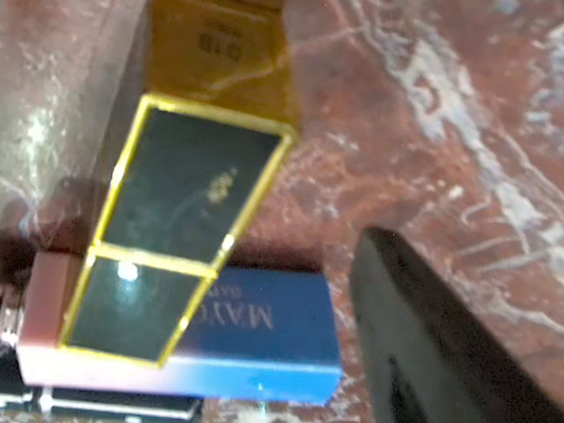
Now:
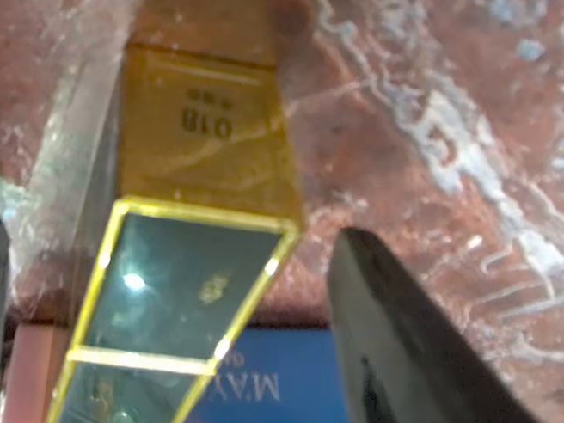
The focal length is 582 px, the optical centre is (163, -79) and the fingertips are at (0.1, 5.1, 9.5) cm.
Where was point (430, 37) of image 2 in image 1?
out of view
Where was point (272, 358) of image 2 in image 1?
[266, 293]
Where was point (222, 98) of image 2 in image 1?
[234, 29]
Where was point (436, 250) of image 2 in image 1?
[420, 198]
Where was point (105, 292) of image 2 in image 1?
[124, 189]
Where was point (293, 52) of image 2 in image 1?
out of view
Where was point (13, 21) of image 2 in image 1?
out of view
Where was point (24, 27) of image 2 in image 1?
out of view
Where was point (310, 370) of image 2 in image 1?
[303, 306]
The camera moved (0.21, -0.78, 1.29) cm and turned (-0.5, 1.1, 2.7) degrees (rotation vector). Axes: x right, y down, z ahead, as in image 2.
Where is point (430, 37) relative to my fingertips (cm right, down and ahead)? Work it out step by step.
Match in image 1: out of view, so can't triangulate
Estimated depth ≈ 8.2 cm
Right of the camera = (x − centre x) × depth ÷ focal length = (430 − 163) × 8.2 ÷ 582 = 3.8 cm
Down from the camera = (y − centre y) × depth ÷ focal length = (37 − (-79)) × 8.2 ÷ 582 = 1.6 cm
Offset = (right, down, depth) − fingertips = (3.8, 1.6, 8.2) − (0.1, 5.1, 9.5) = (3.7, -3.5, -1.3) cm
Between the fingers? no
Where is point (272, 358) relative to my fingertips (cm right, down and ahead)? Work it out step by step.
Match in image 1: (266, 293)
Lens distortion: small
Corrected for the turn = (266, 293) rotated by (0.5, -1.1, -2.7) degrees = (271, 280)
Disparity in y = 280 − 358 = -78 px
Pixels from centre = 280 − (-79) = 359 px
Depth = (focal length × move down − pixels from centre × move ahead) ÷ disparity = (582 × (-0.78) − 359 × 1.29) ÷ (-78) = (-453.96 − 463.11) ÷ (-78) = -917.07 ÷ (-78) = 11.8 cm
Right of the camera ≈ 2.2 cm
Down from the camera ≈ 8.3 cm
Offset = (right, down, depth) − fingertips = (2.2, 8.3, 11.8) − (0.1, 5.1, 9.5) = (2.1, 3.2, 2.3) cm
Between the fingers? no
